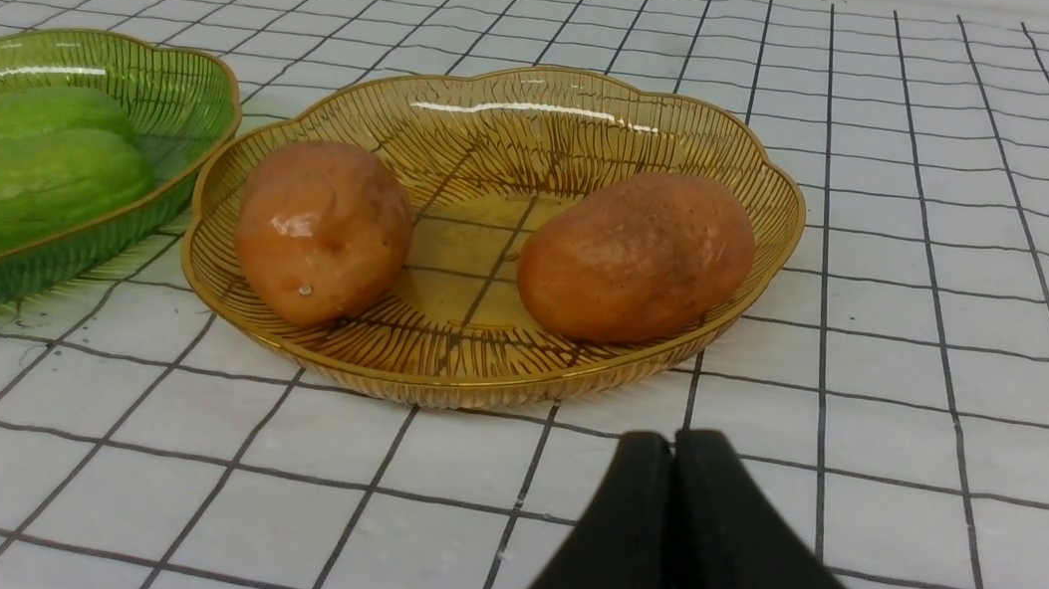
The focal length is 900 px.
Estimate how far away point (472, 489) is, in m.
0.302
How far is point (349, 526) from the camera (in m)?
0.287
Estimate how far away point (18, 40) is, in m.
0.496
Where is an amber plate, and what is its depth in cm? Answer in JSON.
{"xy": [502, 141], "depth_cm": 47.2}
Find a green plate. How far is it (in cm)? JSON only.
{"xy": [174, 87], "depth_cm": 48.3}
